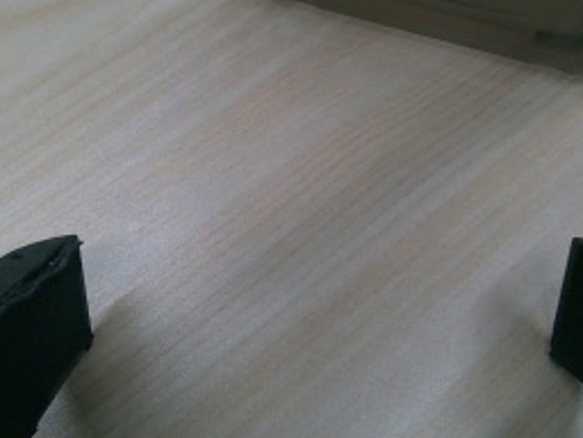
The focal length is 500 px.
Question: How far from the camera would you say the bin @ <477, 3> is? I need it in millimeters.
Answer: It's about 144mm away.

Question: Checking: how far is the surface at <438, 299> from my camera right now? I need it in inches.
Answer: Roughly 4.1in from the viewpoint.

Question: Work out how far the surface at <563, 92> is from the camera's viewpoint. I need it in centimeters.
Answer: Estimated at 13.1cm.

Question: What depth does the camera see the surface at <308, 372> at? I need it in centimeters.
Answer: Close to 9.7cm.

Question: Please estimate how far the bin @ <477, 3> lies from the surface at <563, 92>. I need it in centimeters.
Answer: roughly 3.6cm

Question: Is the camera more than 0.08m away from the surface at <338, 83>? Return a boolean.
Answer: true

